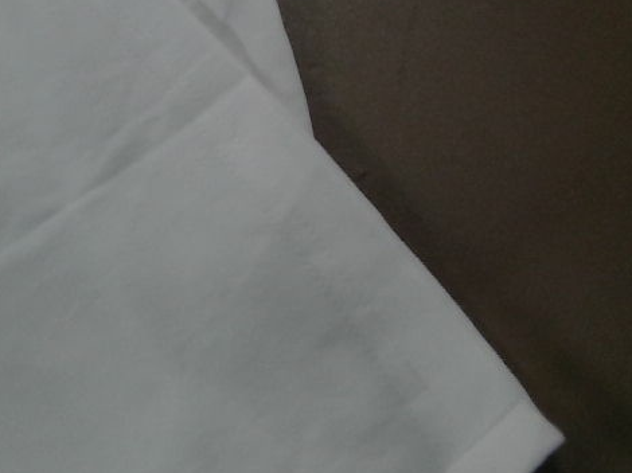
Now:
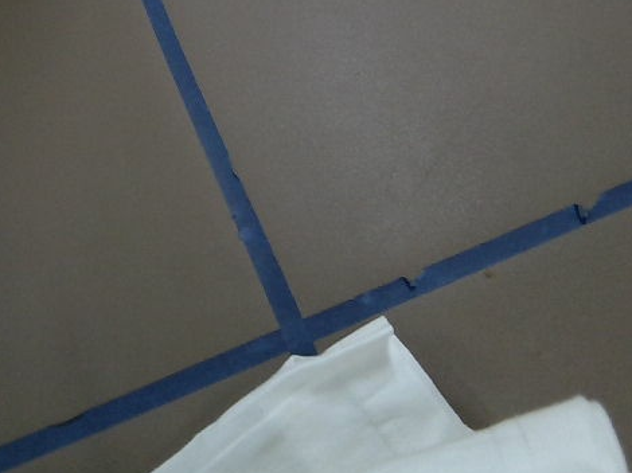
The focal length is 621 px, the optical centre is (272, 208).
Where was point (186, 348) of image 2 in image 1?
out of view
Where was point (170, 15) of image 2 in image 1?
out of view
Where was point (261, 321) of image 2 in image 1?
out of view
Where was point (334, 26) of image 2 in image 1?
out of view
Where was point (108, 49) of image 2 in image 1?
out of view
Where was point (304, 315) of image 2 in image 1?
out of view
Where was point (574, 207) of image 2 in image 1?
out of view
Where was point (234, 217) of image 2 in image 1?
out of view
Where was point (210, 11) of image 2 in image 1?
out of view
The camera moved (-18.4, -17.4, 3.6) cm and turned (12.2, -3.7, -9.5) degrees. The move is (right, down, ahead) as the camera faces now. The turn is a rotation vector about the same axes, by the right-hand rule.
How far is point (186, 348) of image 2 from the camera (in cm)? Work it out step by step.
Same point in image 1: out of view, so can't triangulate
Estimated depth ≈ 24.7 cm
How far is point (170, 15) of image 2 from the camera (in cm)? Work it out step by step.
Same point in image 1: out of view, so can't triangulate
Estimated depth ≈ 33.8 cm
